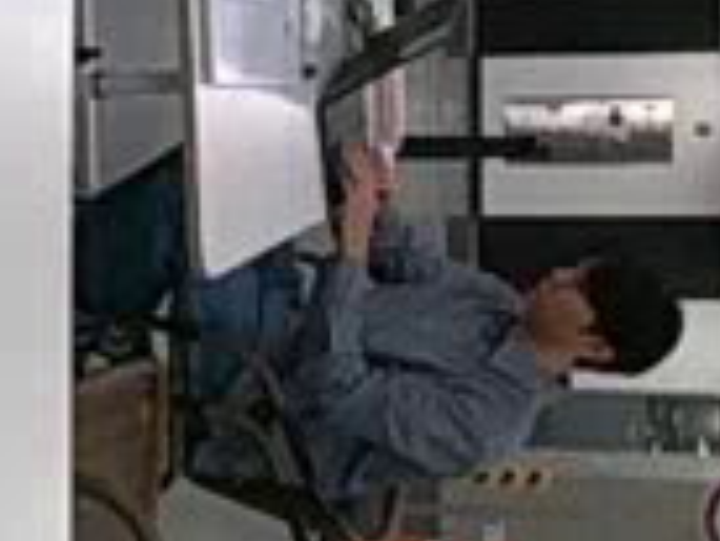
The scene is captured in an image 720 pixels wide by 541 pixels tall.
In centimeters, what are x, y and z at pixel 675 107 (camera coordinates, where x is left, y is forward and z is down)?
(-199.2, 707.6, -103.5)

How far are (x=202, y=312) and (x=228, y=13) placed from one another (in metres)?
0.735

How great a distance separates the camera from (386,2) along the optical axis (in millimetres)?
2069

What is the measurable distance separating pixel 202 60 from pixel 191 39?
31mm

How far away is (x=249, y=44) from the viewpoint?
130.8cm

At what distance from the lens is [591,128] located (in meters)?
7.151

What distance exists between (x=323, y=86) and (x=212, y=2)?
1.506 ft

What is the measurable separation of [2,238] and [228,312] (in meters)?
1.317

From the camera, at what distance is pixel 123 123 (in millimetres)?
2567

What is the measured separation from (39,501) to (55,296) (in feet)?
0.353

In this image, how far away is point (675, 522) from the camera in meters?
5.158

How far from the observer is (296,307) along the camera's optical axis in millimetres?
1964

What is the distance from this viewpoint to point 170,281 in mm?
1914

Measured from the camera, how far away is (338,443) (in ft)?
5.990

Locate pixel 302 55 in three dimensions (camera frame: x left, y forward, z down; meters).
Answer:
(0.078, 1.526, -0.293)

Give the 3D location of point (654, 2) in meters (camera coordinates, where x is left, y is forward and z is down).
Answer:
(-1.857, 6.997, -1.695)

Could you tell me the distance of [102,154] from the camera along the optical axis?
2467mm
